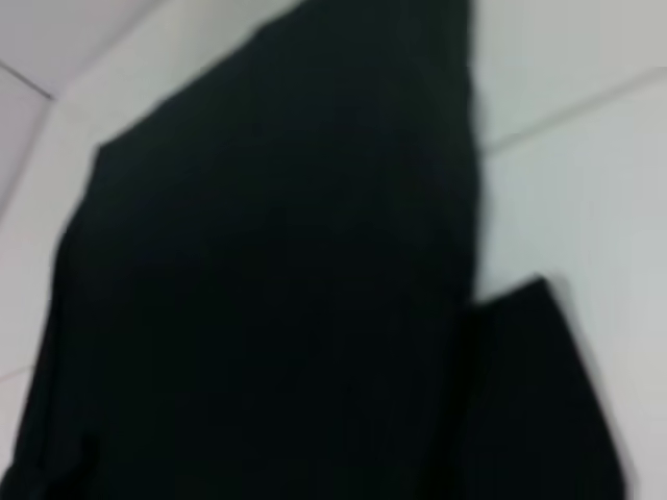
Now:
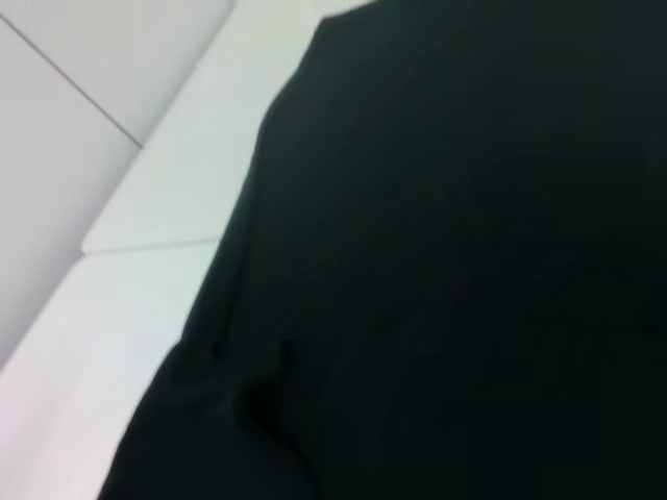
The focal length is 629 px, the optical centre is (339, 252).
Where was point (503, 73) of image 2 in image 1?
[221, 168]
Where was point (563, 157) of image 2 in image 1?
[258, 227]
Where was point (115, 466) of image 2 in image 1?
out of view
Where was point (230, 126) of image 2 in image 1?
[36, 259]
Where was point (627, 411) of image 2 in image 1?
[298, 406]
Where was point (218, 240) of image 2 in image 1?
[31, 367]
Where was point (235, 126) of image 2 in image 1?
[39, 259]
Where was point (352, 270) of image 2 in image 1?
[133, 359]
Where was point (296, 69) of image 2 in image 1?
[82, 195]
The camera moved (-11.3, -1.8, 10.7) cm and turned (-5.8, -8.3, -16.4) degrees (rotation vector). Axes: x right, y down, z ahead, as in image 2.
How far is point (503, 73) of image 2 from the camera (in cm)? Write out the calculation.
Match in image 1: (221, 168)
Lens distortion: small
Without the rotation = (221, 168) rotated by (5.8, 8.3, 16.4) degrees = (349, 87)
Disparity in x = 349 - 503 = -154 px
Pixels from centre = 349 - 339 = 10 px
Depth = (focal length * move right - pixels from centre * move ahead) / disparity = (629 * (-11.3) - 10 * 10.7) / (-154) = (-7107.7 - 107) / (-154) = -7214.7 / (-154) = 46.8 cm
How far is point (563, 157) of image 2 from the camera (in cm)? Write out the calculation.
Match in image 1: (258, 227)
Lens distortion: small
Without the rotation = (258, 227) rotated by (5.8, 8.3, 16.4) degrees = (368, 155)
Disparity in x = 368 - 563 = -195 px
Pixels from centre = 368 - 339 = 29 px
Depth = (focal length * move right - pixels from centre * move ahead) / disparity = (629 * (-11.3) - 29 * 10.7) / (-195) = (-7107.7 - 310.3) / (-195) = -7418 / (-195) = 38.0 cm
